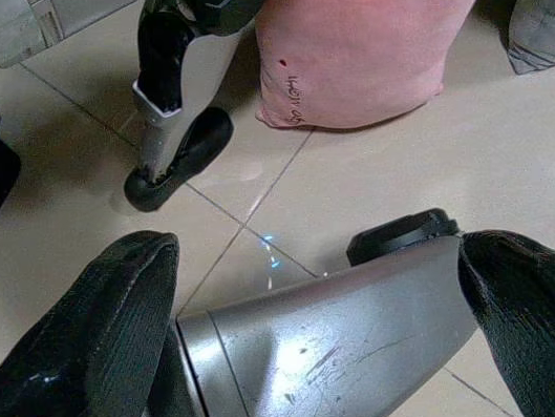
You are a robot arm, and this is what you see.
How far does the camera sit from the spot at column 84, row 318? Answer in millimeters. 67 millimeters.
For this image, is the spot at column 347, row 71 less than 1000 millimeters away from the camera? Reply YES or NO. YES.
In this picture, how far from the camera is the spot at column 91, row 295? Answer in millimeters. 72 millimeters.
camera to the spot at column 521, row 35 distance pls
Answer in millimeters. 603 millimeters.
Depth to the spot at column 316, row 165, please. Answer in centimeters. 62.4 centimeters.
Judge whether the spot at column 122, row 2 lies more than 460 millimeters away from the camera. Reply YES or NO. NO.
